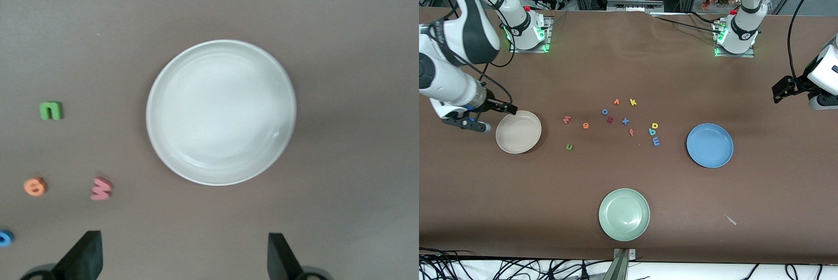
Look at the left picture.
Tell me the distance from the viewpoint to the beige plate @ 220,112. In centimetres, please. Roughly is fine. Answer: 39 centimetres
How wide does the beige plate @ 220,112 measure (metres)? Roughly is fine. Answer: 0.20 metres
